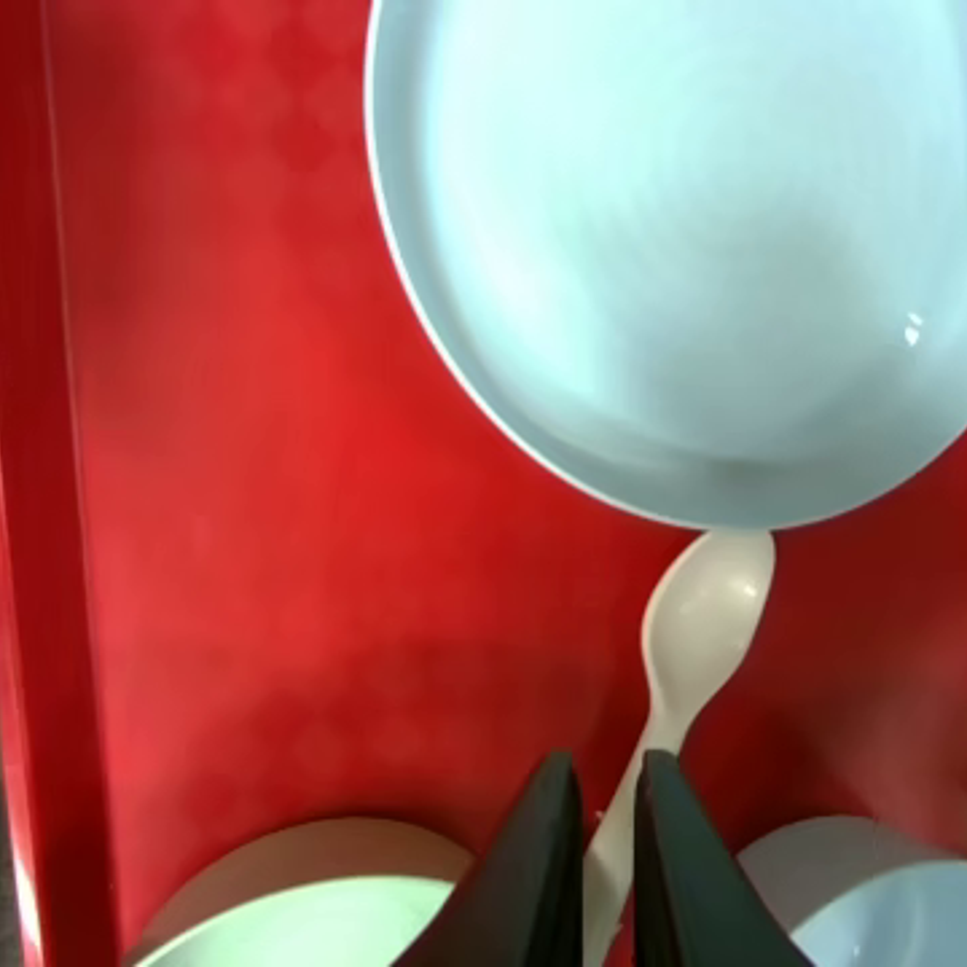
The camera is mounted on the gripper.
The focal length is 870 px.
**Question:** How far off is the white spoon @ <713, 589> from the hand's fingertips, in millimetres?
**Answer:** 137 millimetres.

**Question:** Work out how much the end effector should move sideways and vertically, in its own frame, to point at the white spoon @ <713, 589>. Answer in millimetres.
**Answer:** Right: 26 millimetres and down: 53 millimetres.

